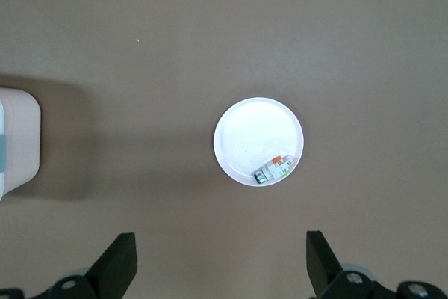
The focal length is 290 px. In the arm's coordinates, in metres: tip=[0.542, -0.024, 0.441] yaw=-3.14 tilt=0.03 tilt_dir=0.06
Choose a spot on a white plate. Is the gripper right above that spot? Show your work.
White plate: at (246, 138)
Spot straight below the gripper: (238, 135)
Error right in the picture: about 0.017 m
Error up in the picture: about -0.006 m
Picture right, in the arm's axes = (cos(yaw), sin(yaw)) = (cos(-3.14), sin(-3.14)) = (-1.000, -0.002)
Picture up, in the arm's axes = (-sin(yaw), cos(yaw)) = (0.002, -1.000)
Move = error right * picture right + error up * picture up = 0.017 * (-1.000, -0.002) + (-0.006) * (0.002, -1.000) = (-0.017, 0.006) m
Target = tip + move = (0.542, -0.024) + (-0.017, 0.006) = (0.525, -0.018) m
Distance to move = sqrt((-0.017)^2 + 0.006^2) = 0.018 m
Lined up (within 0.02 m)? 0.018 < 0.02, so yes
